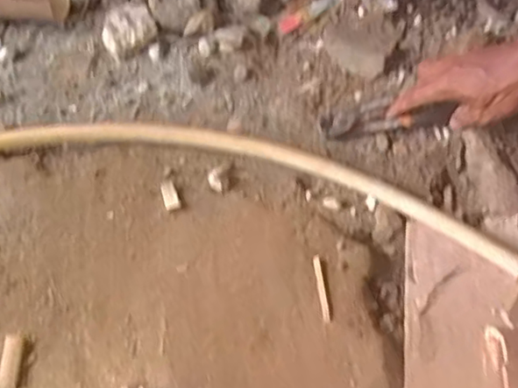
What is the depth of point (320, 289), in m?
0.613
